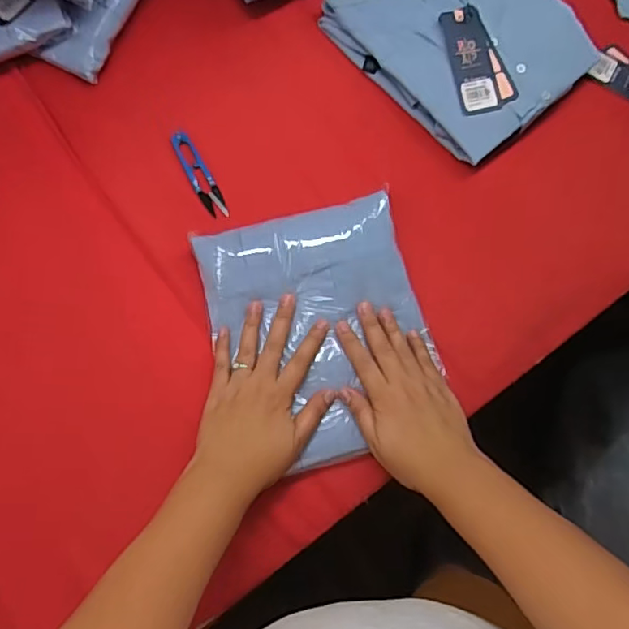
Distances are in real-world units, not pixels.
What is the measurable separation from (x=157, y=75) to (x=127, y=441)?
401 mm

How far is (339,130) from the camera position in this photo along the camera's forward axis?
65.2 cm

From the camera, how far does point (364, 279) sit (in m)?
0.587

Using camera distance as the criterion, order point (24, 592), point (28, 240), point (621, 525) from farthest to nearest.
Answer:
1. point (621, 525)
2. point (28, 240)
3. point (24, 592)

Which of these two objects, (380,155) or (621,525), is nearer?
(380,155)

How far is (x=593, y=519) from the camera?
1004 millimetres

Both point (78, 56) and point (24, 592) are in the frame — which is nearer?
point (24, 592)

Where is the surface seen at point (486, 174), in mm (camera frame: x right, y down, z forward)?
(193, -158, 646)

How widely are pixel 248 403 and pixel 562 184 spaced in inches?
16.95

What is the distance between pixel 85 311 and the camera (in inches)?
23.94

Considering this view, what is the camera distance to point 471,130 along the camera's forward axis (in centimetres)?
63.2

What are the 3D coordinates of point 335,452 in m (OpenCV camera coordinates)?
(0.021, 0.135, 0.562)

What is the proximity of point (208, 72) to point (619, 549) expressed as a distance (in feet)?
3.161

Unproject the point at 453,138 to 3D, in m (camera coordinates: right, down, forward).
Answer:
(0.154, -0.195, 0.637)

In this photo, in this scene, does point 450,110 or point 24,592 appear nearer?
point 24,592

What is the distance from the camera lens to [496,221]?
64.8 centimetres

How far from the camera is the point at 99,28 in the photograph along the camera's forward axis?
62.0 cm

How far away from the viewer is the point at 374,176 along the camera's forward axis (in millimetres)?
644

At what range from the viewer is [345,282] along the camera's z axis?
586 mm

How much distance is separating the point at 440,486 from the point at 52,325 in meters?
0.421

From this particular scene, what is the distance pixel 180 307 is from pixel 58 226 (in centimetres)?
16.2

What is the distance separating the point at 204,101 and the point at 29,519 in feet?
1.533

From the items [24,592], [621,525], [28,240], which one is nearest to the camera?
[24,592]
